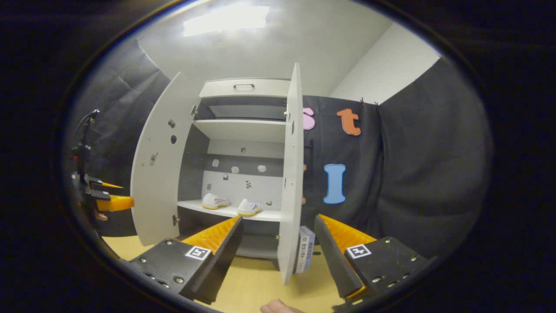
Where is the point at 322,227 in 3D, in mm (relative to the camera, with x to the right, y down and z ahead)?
(44, 76, 118)

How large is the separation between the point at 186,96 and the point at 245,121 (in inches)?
12.64

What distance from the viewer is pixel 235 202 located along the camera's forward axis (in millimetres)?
775

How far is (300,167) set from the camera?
28.2cm

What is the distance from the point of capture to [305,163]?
0.97m

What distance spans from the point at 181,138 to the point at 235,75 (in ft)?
6.02

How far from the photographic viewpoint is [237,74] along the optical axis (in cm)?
169.1

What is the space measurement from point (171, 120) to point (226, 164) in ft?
1.58

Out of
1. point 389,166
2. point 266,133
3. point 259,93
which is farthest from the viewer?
point 389,166

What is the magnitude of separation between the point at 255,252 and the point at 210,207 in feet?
0.95

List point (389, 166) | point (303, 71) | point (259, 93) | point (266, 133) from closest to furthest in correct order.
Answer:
point (259, 93) < point (266, 133) < point (389, 166) < point (303, 71)

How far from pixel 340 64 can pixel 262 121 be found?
1.92 meters

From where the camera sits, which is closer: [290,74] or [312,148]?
[312,148]

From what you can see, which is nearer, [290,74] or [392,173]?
[392,173]

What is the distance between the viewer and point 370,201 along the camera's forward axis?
88.1cm

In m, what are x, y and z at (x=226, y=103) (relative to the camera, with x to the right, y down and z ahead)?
(-0.297, -0.360, 0.680)

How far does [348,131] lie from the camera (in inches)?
39.38

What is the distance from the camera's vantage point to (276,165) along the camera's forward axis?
2.766 feet

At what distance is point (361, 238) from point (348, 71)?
2.44 meters

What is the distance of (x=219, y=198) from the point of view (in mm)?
561

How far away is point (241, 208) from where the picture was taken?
0.49m

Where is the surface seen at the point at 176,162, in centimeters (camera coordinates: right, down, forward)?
(-43.5, 1.2, 47.5)

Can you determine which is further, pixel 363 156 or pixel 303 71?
pixel 303 71
